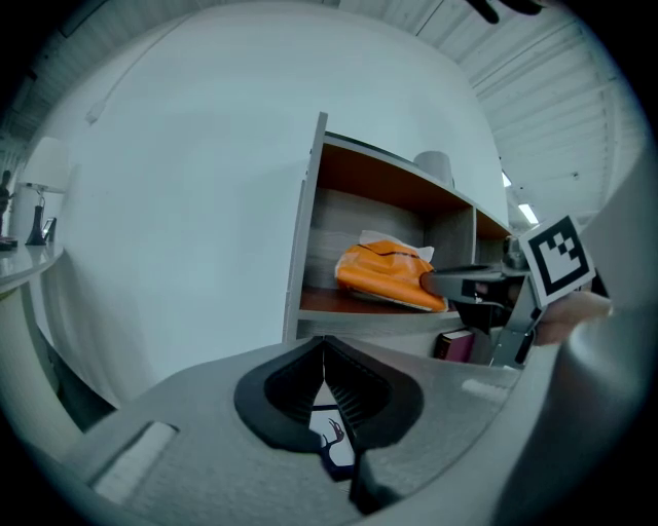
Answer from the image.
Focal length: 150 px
Q: What's the z-distance of the pack seen at x=389, y=274 from the camera, in millimetres?
A: Approximately 198mm
Q: Range to the spot at x=409, y=150, in millimetres?
A: Approximately 332mm
Q: Ranking the spot at x=448, y=354 and the spot at x=189, y=296 by distance from the camera, which comes out farther?
A: The spot at x=448, y=354
Q: What is the depth value of the spot at x=236, y=183, in millimetres?
A: Approximately 255mm
